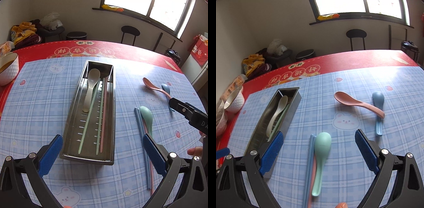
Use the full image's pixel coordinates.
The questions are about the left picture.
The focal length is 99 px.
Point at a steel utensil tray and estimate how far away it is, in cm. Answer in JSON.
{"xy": [112, 121], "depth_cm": 19.6}
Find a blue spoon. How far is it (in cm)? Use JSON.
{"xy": [166, 89], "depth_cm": 33.3}
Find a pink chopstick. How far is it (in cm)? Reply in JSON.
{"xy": [103, 115], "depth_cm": 24.0}
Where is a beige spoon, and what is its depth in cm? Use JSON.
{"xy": [90, 86], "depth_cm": 26.7}
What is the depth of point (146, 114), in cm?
25.0
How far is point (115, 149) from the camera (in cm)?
20.5
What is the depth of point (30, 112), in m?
0.213
